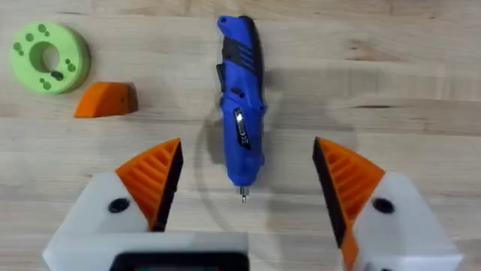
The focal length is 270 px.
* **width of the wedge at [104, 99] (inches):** 1.6
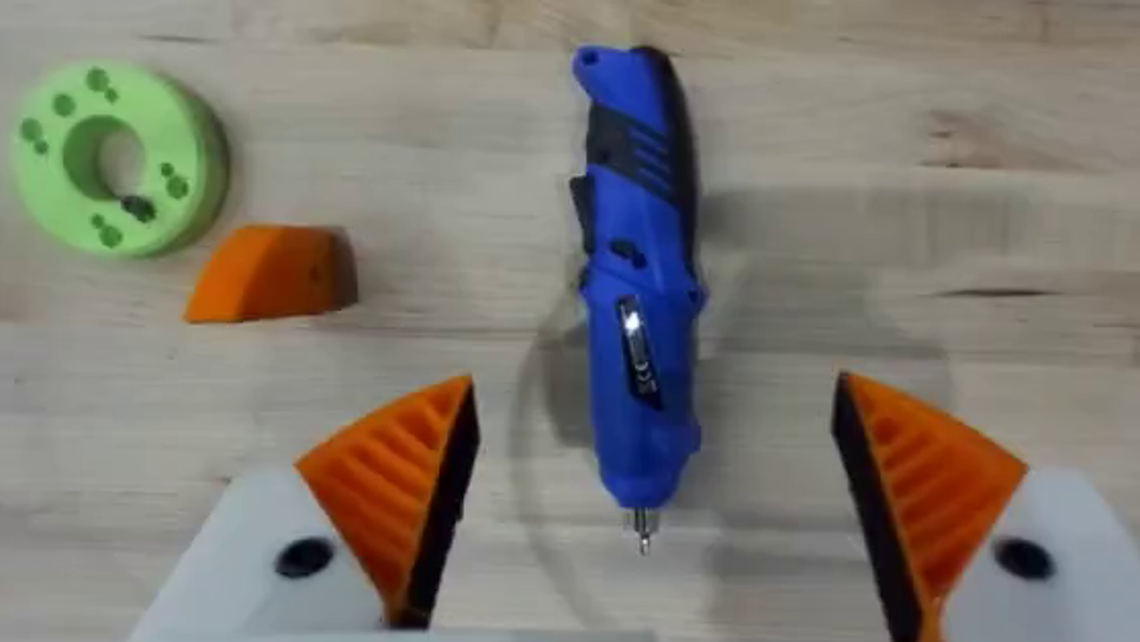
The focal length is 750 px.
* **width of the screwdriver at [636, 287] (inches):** 2.1
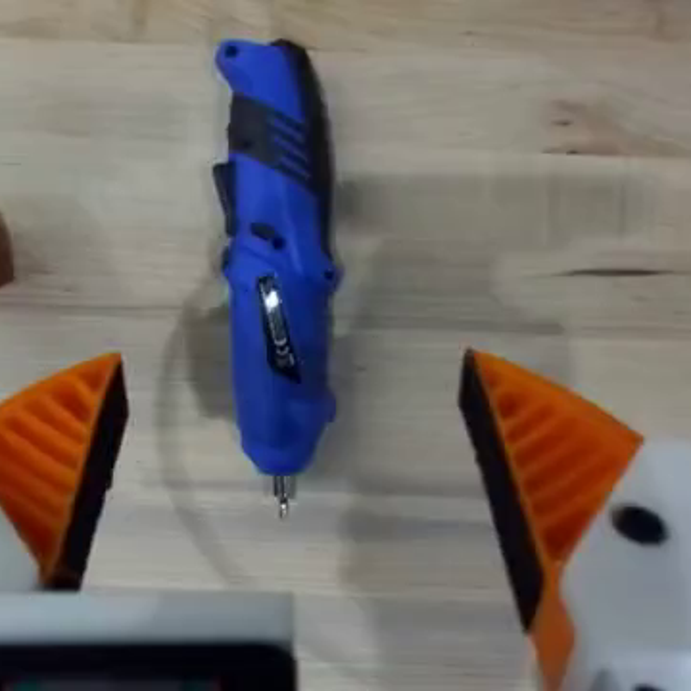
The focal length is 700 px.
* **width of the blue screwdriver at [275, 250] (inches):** 2.1
